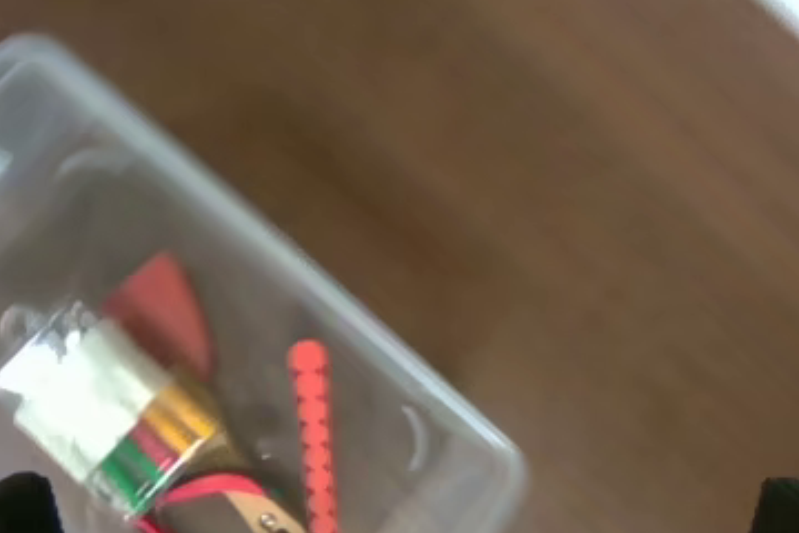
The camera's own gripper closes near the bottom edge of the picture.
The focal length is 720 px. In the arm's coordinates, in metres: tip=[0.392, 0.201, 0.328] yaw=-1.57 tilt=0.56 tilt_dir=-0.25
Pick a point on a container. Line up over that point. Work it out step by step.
Container: at (27, 189)
Going straight down, the gripper lands at: (310, 367)
Gap right in the image ≈ -0.164 m
Gap up in the image ≈ 0.101 m
Image right, in the arm's axes = (cos(yaw), sin(yaw)) = (cos(-1.57), sin(-1.57)) = (0.001, -1.000)
Image up, in the arm's axes = (-sin(yaw), cos(yaw)) = (1.000, 0.001)
Move = gap right × image right + gap up × image up = -0.164 × (0.001, -1.000) + 0.101 × (1.000, 0.001) = (0.101, 0.164) m
Goal = tip + move = (0.392, 0.201) + (0.101, 0.164) = (0.493, 0.365) m
Distance to move = √(0.101² + 0.164²) = 0.193 m
Lined up already (within 0.02 m)? 0.193 ≥ 0.02, so no
